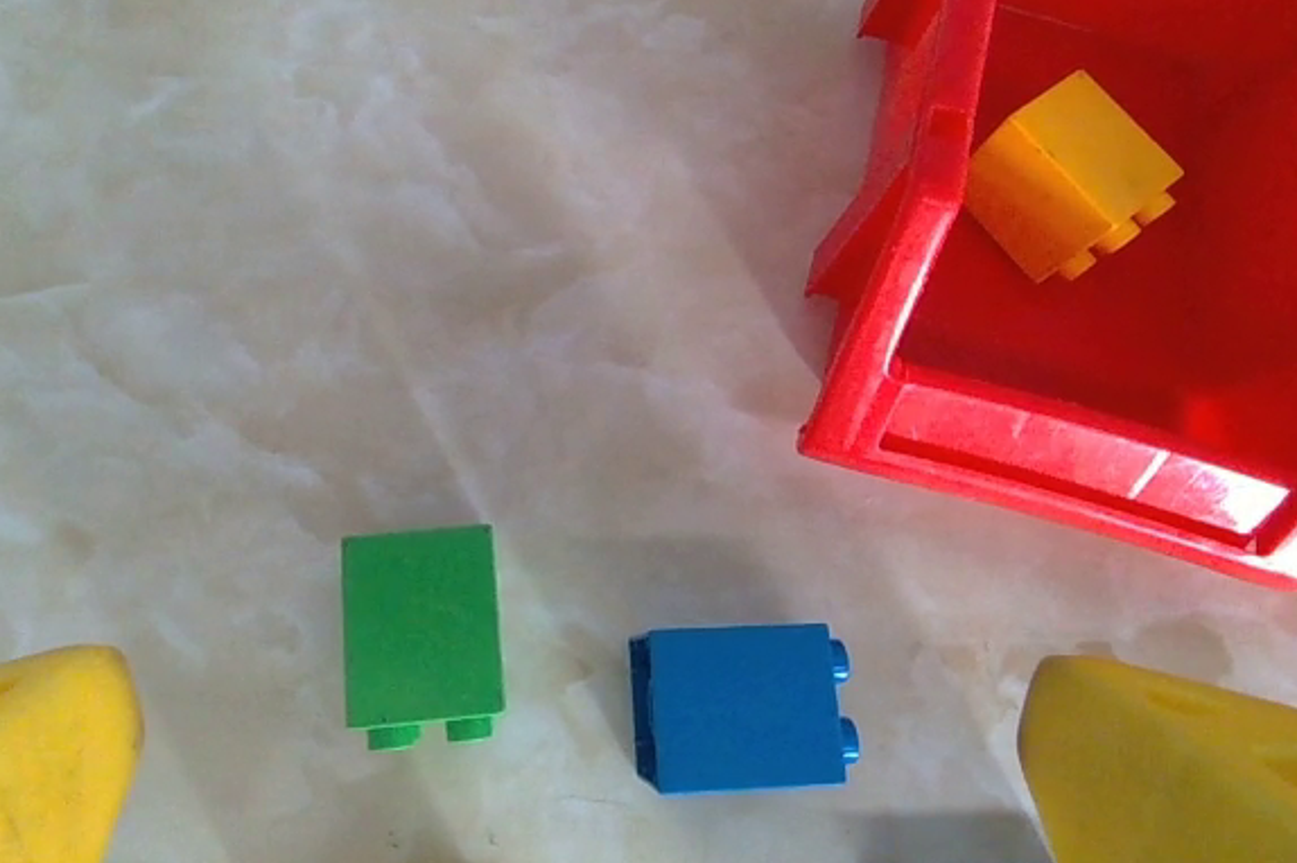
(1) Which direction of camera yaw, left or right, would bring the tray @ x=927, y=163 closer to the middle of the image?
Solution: Right.
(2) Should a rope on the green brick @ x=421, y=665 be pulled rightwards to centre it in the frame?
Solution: Yes.
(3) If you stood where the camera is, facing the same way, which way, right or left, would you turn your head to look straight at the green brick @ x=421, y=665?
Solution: Left.
